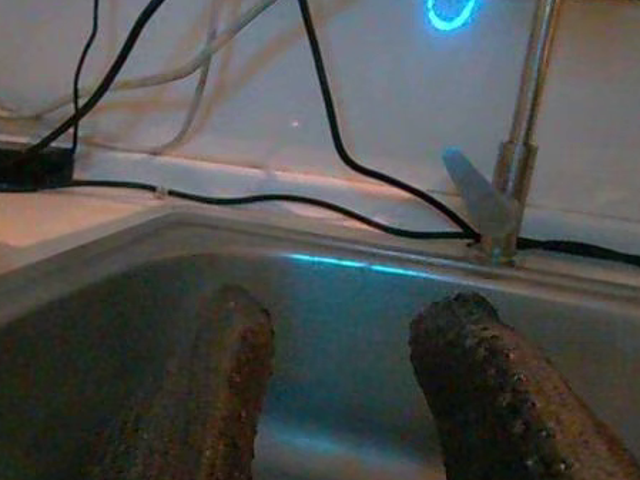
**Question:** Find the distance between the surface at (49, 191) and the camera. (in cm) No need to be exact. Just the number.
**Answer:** 52

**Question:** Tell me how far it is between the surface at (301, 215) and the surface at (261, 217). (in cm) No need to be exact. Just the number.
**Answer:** 4

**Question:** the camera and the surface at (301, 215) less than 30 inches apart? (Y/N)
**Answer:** Y

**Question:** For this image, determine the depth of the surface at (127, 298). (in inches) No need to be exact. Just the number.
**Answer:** 14

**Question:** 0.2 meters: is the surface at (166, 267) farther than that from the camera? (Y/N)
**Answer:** Y

